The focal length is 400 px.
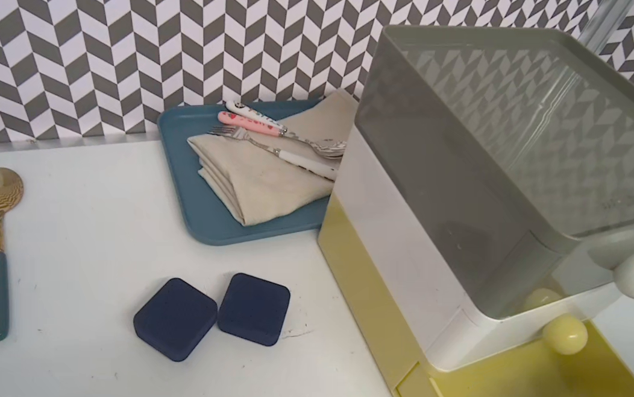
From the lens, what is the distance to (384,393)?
14.10 inches

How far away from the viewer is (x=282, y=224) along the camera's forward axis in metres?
0.46

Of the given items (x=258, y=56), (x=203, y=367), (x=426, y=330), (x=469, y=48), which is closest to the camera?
(x=426, y=330)

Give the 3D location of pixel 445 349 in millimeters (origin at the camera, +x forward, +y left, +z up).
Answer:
(292, -93, -105)

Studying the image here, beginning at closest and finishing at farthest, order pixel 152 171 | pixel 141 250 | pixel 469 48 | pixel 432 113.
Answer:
pixel 432 113
pixel 469 48
pixel 141 250
pixel 152 171

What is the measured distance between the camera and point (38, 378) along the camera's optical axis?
292mm

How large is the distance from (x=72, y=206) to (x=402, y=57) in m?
0.35

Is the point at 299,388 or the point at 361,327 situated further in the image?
the point at 361,327

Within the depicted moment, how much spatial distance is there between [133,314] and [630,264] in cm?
36.8

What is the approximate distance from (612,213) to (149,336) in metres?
0.34

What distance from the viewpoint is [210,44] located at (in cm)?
50.5

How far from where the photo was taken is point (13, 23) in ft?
1.32

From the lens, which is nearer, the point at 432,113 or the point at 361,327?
the point at 432,113

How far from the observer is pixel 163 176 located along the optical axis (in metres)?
0.48

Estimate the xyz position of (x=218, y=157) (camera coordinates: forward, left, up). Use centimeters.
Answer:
(46.1, 11.2, 3.9)

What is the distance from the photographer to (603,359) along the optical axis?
0.39 metres

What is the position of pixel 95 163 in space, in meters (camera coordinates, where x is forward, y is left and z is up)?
(0.465, 0.260, 0.036)

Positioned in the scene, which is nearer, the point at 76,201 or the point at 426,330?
the point at 426,330

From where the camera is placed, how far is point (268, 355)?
0.35m

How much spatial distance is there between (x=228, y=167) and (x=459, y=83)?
245 millimetres

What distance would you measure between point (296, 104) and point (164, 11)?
0.21 metres

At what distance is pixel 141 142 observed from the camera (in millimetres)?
507

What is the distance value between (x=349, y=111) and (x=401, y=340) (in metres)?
0.35
